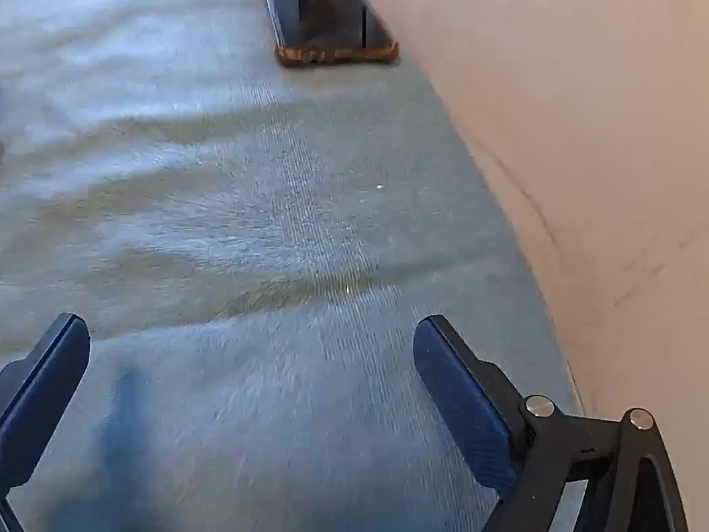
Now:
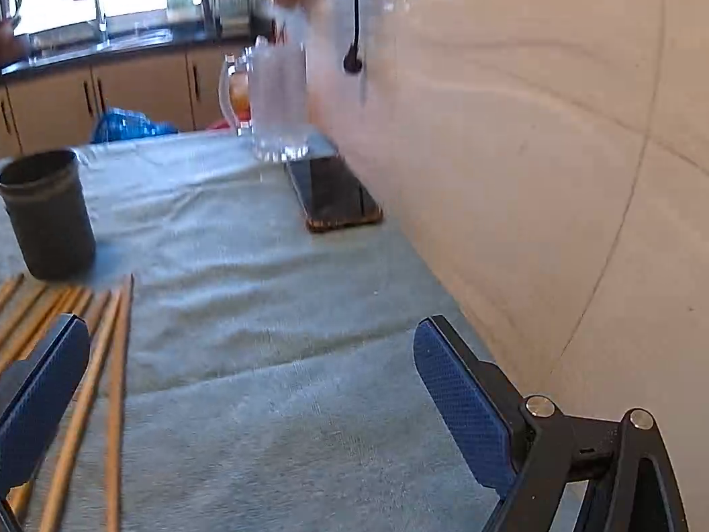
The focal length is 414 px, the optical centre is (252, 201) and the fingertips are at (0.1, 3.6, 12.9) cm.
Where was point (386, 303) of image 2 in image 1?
[392, 211]
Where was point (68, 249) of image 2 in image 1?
out of view
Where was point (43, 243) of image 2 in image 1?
out of view
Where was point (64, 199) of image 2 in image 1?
out of view
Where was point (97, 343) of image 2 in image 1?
out of view
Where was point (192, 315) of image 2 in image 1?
[61, 211]
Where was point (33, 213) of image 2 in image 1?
out of view
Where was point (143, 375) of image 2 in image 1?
out of view
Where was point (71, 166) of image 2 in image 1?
out of view
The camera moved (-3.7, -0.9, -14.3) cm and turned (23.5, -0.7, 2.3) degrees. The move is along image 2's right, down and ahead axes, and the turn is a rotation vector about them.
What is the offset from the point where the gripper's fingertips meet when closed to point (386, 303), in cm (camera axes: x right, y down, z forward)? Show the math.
Match in image 1: (392, 211)
Lens distortion: too large to triangulate
Depth by eye: about 30.0 cm
Right of the camera: about 10.3 cm
Down from the camera: about 7.9 cm
From the fingertips = (right, down, depth) - fingertips = (10.3, 7.9, 30.0) - (0.1, 3.6, 12.9) = (10.2, 4.3, 17.1) cm
Is that point where the fingertips would close? no
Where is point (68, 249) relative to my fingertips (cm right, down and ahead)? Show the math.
Match in image 1: out of view, so can't triangulate
Depth by eye: about 34.0 cm
Right of the camera: about -16.4 cm
Down from the camera: about 4.3 cm
From the fingertips = (right, down, depth) - fingertips = (-16.4, 4.3, 34.0) - (0.1, 3.6, 12.9) = (-16.5, 0.7, 21.1) cm
Is that point where the fingertips would close? no
